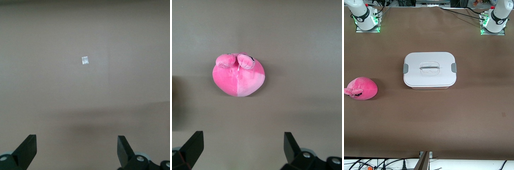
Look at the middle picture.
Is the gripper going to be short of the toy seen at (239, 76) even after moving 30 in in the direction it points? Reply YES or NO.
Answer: NO
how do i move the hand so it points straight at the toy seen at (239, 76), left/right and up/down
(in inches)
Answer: left: 1.4, then up: 2.2
